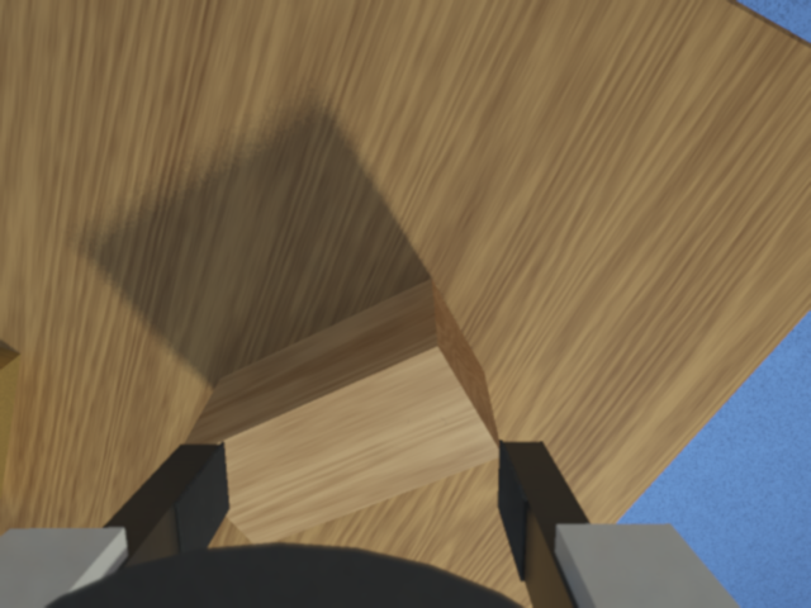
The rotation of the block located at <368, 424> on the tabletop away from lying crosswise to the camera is 28°.
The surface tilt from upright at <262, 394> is 0°.
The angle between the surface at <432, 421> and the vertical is 90°.
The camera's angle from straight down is 27°.
